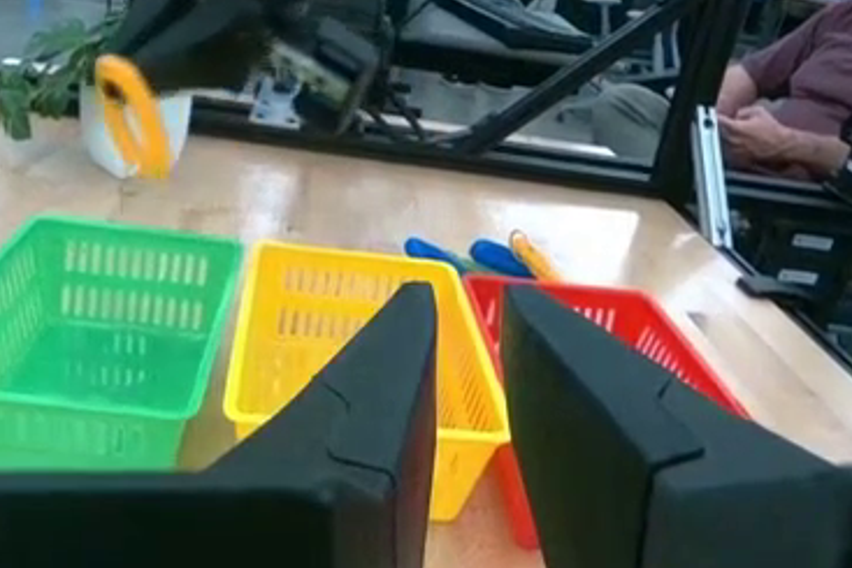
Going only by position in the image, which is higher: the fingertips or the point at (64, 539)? The fingertips
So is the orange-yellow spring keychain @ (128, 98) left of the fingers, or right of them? Left
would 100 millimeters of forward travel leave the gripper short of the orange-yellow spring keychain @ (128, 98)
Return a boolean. True
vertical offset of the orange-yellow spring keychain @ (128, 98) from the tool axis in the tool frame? 28 millimeters down
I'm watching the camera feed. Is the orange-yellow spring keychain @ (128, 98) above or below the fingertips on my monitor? Above
